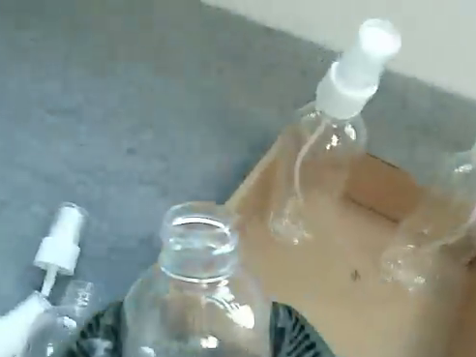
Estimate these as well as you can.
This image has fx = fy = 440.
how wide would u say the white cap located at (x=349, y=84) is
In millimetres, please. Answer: about 20 mm
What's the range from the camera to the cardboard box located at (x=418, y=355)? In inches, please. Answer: about 9.9 in
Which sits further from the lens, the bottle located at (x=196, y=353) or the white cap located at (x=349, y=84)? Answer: the white cap
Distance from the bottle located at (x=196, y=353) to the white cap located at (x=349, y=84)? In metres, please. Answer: about 0.140 m
